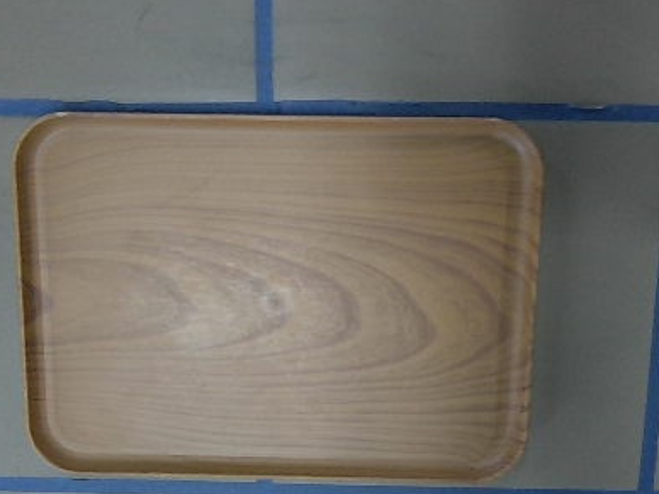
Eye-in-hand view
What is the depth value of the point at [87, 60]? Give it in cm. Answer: Close to 46.3 cm.
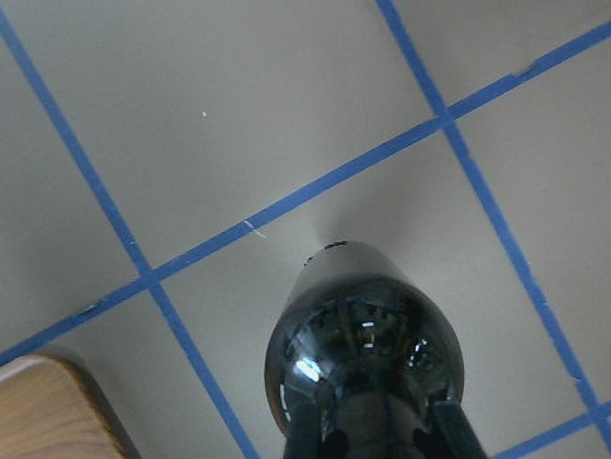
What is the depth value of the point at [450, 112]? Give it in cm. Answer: Close to 39.8 cm.
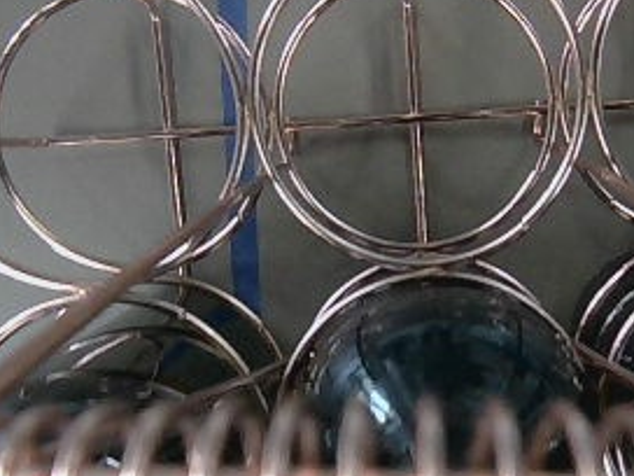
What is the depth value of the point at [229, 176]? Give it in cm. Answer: Close to 38.9 cm.
